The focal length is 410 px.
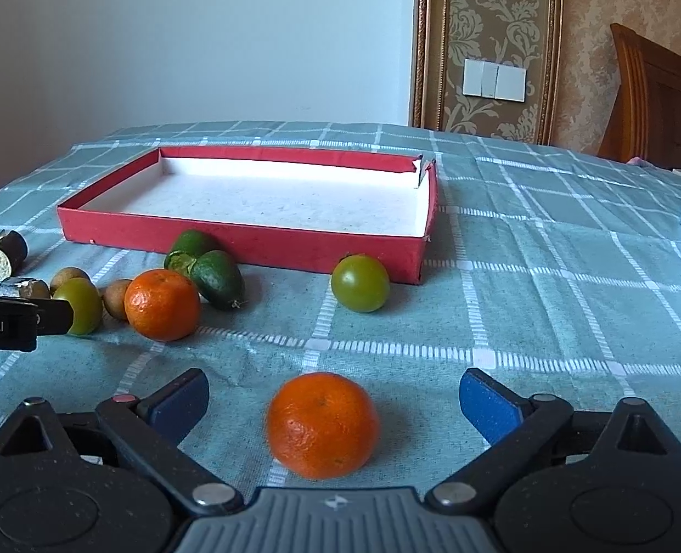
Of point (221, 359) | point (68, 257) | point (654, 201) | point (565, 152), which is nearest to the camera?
point (221, 359)

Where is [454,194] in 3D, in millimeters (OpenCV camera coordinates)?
(124, -89, 429)

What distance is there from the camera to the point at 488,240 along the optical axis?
0.339 m

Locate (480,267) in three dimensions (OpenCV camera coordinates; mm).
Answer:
(107, -6, 301)

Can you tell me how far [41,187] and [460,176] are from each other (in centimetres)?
57.5

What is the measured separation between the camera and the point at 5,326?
120 mm

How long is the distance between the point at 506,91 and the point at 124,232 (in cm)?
94.3

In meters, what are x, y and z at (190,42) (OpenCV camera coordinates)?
(-0.359, -0.563, 0.825)

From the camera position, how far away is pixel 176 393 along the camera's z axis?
10.4 cm

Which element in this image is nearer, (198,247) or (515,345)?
(515,345)

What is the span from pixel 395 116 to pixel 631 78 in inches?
28.44

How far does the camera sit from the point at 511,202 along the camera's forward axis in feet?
1.384

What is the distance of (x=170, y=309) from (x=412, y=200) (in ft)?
0.891

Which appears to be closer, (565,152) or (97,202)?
(97,202)

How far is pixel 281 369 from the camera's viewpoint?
207 millimetres

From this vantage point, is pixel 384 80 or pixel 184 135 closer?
pixel 184 135

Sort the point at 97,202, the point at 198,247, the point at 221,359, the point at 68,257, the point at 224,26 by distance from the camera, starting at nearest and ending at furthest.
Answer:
the point at 221,359 < the point at 198,247 < the point at 68,257 < the point at 97,202 < the point at 224,26

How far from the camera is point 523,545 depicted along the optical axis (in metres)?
0.042

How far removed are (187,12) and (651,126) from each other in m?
1.307

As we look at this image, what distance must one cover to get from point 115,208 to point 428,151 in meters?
0.422

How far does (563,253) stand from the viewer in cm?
32.7

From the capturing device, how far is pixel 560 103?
0.981 metres

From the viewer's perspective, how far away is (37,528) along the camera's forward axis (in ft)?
0.124
